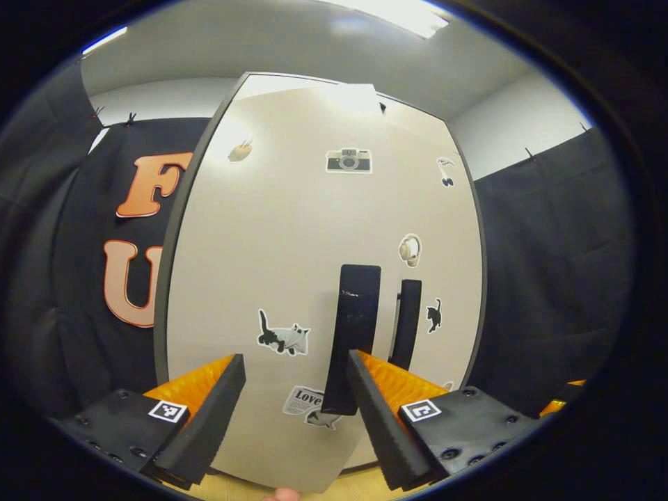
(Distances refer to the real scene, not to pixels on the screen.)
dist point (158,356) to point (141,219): 60.5 centimetres
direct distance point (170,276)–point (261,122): 30.1 centimetres
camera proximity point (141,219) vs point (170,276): point (170,276)
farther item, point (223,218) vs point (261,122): point (261,122)
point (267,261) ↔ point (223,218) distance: 8.5 centimetres
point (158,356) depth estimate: 19.1 centimetres
